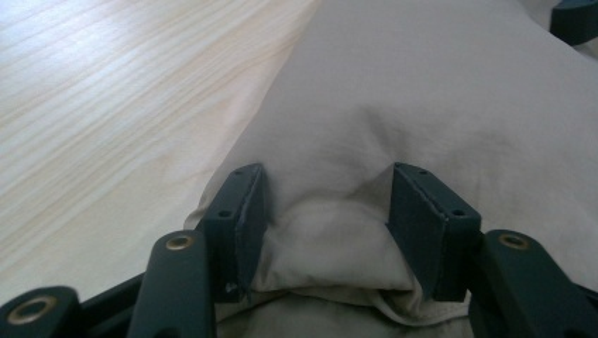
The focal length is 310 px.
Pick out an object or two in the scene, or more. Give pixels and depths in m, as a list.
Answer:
- cloth (394,127): 0.120 m

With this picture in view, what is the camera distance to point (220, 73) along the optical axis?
155mm

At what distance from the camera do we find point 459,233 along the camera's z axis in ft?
0.223

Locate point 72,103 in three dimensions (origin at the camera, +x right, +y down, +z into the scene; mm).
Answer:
(-102, -29, 136)

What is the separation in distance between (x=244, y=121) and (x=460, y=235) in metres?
0.103

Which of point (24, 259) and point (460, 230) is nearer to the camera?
point (460, 230)

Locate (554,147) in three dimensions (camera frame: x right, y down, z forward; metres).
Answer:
(0.108, -0.009, 0.128)

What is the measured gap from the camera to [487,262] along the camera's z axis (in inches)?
2.46

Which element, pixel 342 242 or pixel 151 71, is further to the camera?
pixel 151 71

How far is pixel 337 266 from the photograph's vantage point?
0.291ft

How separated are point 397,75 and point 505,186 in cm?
7.0

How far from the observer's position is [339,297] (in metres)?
0.089

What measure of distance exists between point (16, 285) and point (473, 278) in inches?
5.38

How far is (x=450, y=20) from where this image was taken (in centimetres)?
18.4

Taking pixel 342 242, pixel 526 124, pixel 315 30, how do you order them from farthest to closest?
pixel 315 30
pixel 526 124
pixel 342 242

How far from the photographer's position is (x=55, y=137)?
127mm

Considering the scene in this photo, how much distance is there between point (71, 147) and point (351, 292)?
4.90 inches

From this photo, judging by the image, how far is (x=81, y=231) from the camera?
0.363 ft
